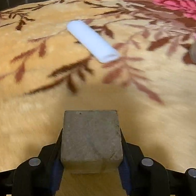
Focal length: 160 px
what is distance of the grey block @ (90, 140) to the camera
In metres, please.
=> The camera is 0.088 metres from the grey block @ (90, 140).
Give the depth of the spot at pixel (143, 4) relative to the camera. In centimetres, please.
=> Close to 47.4 centimetres.
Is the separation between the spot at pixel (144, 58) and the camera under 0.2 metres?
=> no
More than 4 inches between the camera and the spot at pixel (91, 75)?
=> yes
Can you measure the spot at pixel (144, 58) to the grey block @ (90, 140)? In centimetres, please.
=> roughly 21.2 centimetres
